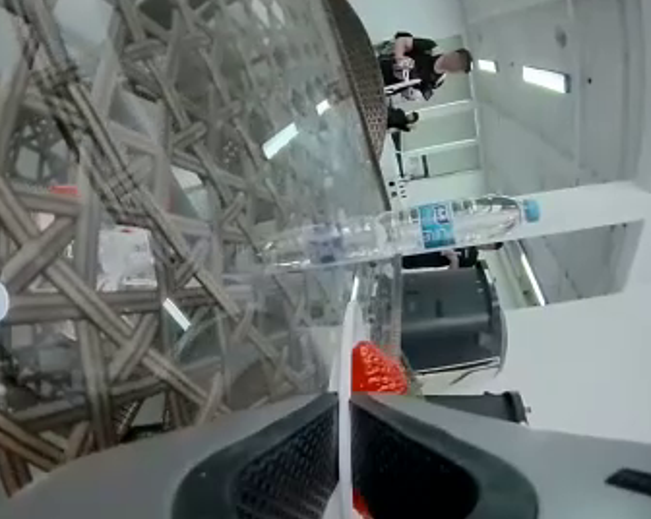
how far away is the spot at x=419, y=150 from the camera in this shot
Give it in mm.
5624 millimetres.
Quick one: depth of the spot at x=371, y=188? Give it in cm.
42.4 centimetres.
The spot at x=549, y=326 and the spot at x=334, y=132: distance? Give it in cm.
229.9 centimetres.
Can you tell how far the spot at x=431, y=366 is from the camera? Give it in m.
1.504 metres.
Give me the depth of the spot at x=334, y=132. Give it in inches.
12.0 inches.
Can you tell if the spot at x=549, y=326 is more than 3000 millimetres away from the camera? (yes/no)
No.
